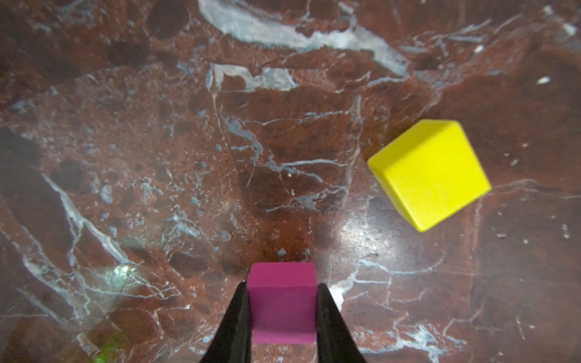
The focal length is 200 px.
Which one is deeper in the image, the spot at pixel (107, 89) or the spot at pixel (154, 296)?
the spot at pixel (154, 296)

Identify the one closer to the camera: the spot at pixel (53, 335) or the spot at pixel (211, 209).
the spot at pixel (211, 209)

Depth to the spot at pixel (276, 257), please.
10.7 cm

